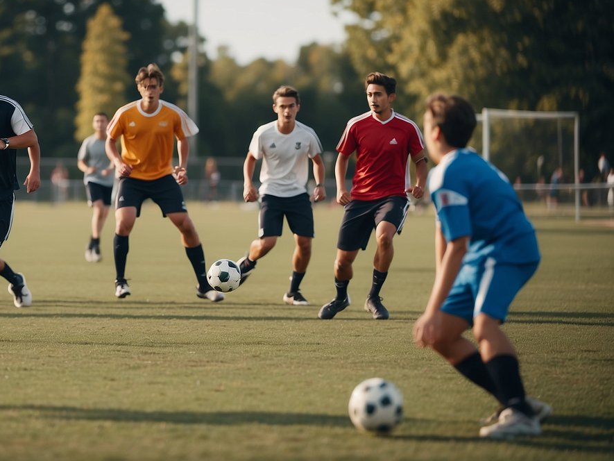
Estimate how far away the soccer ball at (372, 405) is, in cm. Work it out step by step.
Opposite edges: (348, 404), (403, 404)
Actual size ≈ 26.2 cm
Size in pixels = 403 - 348 = 55 px
Focal length ≈ 1890 px
Depth = focal length * actual size / size in pixels = 1890 * 26.2 / 55 = 900.3 cm
